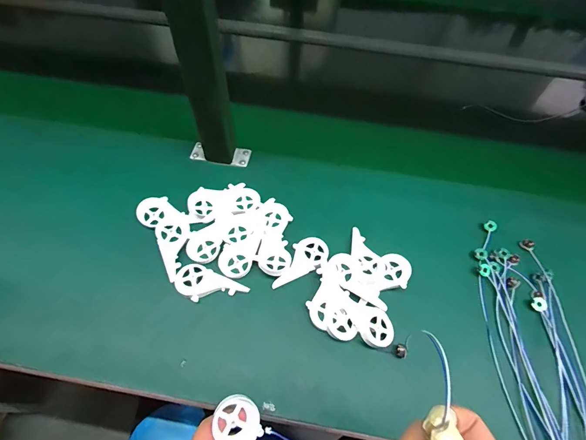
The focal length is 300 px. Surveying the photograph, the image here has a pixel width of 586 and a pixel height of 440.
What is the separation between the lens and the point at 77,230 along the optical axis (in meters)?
0.96

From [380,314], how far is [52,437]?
1052mm

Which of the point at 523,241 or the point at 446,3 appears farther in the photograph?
the point at 446,3

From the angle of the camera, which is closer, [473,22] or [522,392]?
[522,392]

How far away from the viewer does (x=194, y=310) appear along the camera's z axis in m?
0.39

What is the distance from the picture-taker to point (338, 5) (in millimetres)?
1114

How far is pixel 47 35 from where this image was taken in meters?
1.24

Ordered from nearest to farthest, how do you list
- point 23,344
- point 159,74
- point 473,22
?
point 23,344, point 473,22, point 159,74

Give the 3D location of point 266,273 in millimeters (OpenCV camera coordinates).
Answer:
(-36, 72, 413)

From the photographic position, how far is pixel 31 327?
86.1cm

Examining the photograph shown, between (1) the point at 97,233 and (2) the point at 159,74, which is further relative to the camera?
(2) the point at 159,74

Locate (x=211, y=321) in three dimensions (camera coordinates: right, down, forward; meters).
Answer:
(-0.104, 0.130, 0.388)

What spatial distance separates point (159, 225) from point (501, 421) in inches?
19.57

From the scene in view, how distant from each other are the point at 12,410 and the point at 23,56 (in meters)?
1.35

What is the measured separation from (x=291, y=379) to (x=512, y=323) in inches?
11.67

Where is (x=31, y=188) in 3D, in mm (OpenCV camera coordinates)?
(-733, -87, 854)

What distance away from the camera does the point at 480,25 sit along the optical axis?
44.25 inches

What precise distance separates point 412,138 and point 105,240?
3.242 feet

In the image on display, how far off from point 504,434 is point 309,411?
0.22 metres

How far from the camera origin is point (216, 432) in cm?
29.1

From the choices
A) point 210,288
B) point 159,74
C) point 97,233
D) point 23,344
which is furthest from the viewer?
point 159,74

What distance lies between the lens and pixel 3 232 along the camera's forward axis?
81.7cm

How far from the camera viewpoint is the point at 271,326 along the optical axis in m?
0.39
